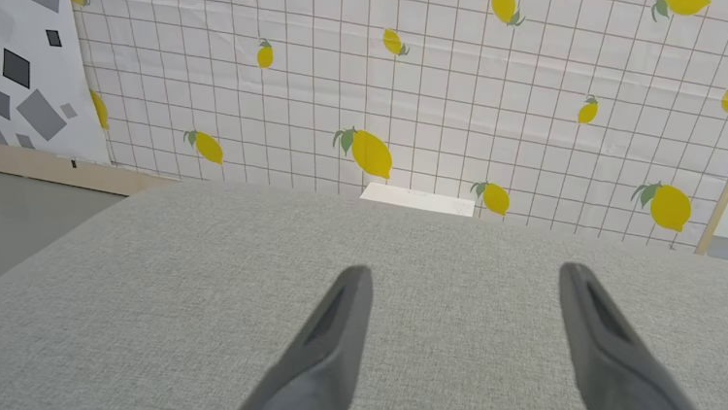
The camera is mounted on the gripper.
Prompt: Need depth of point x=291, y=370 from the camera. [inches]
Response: Approximately 3.1 in

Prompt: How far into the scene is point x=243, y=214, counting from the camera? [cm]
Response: Approximately 41.2 cm

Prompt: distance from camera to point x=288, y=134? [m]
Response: Approximately 0.982 m

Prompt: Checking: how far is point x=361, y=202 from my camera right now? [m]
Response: Approximately 0.440 m

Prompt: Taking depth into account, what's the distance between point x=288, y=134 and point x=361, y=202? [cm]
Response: Approximately 57.6 cm

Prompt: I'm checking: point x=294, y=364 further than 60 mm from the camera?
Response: Yep

